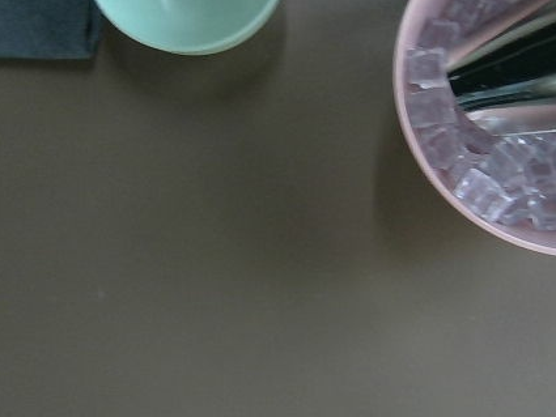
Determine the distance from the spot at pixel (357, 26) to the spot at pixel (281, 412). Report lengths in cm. Best guess: 28.1 cm.
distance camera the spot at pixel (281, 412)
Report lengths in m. 0.428 m from the camera.
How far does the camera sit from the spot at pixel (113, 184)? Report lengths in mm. I'd estimate 453 mm.
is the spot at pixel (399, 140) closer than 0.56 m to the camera yes
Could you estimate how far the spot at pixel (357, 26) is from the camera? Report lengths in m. The camera is 0.435 m from the spot at pixel (357, 26).
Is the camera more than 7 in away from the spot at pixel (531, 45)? yes
